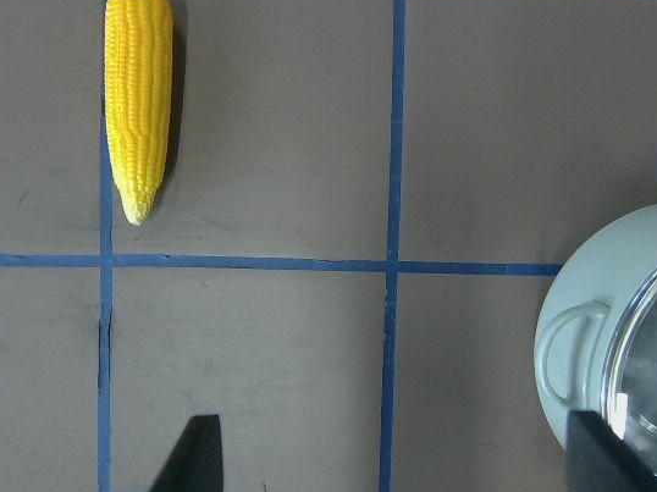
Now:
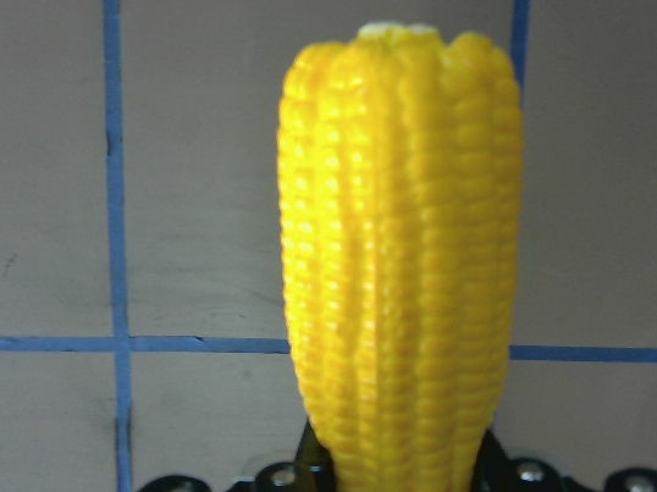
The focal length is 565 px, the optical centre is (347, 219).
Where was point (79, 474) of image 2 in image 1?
[68, 369]
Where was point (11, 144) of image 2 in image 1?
[31, 107]
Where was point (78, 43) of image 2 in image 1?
[85, 35]
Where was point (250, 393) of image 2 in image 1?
[205, 300]
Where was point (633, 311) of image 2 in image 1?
[494, 233]
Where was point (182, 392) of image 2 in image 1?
[152, 299]
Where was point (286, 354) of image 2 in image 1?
[232, 268]
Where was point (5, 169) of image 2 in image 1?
[26, 125]
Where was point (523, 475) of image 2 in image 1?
on the gripper
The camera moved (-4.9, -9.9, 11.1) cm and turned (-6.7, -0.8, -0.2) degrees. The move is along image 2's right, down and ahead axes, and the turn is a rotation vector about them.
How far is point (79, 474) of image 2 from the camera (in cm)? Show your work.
In image 1: (68, 369)
Lens distortion: small
Corrected for the turn = (68, 369) rotated by (6.7, 0.8, 0.2) degrees = (84, 298)
Disparity in y = 298 − 474 = -176 px
Pixels from centre = 298 − 219 = 79 px
Depth = (focal length × move down − pixels from centre × move ahead) / disparity = (565 × (-9.9) − 79 × 11.1) / (-176) = (-5593.5 − 876.9) / (-176) = -6470.4 / (-176) = 36.8 cm
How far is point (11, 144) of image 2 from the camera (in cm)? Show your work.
In image 1: (31, 107)
Lens distortion: small
Corrected for the turn = (31, 107) rotated by (6.7, 0.8, 0.2) degrees = (32, 36)
Disparity in y = 36 − 144 = -108 px
Pixels from centre = 36 − 219 = -183 px
Depth = (focal length × move down − pixels from centre × move ahead) / disparity = (565 × (-9.9) − (-183) × 11.1) / (-108) = (-5593.5 − (-2031.3)) / (-108) = -3562.2 / (-108) = 33.0 cm
